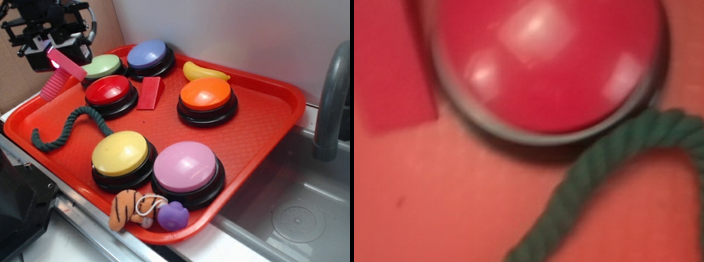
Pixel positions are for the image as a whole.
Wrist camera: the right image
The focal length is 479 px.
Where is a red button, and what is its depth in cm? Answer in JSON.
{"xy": [551, 26], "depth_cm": 15.1}
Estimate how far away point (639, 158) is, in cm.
18.5
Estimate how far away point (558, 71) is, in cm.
15.3
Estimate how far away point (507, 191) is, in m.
0.19
